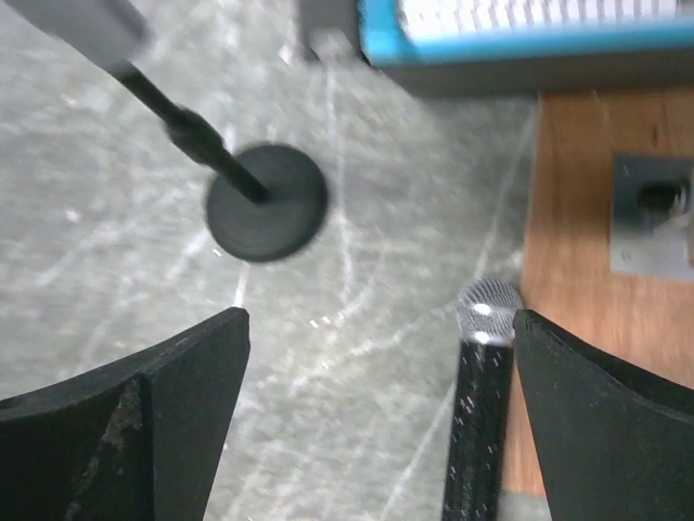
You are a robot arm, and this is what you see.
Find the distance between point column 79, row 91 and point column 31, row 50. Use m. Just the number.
0.082
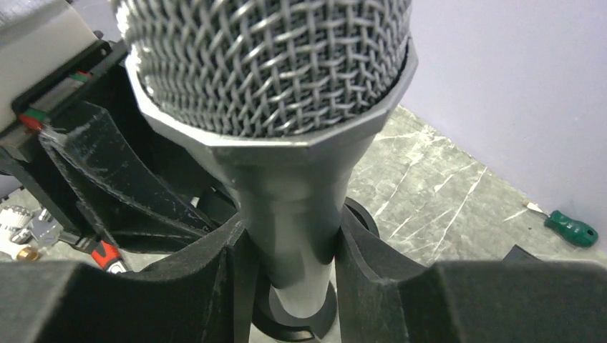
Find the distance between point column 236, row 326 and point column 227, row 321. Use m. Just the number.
0.012
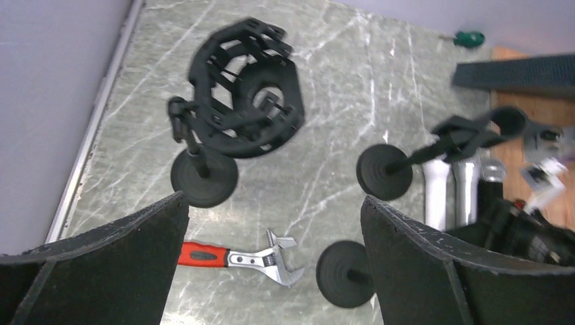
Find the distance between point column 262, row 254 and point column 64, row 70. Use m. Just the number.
0.411
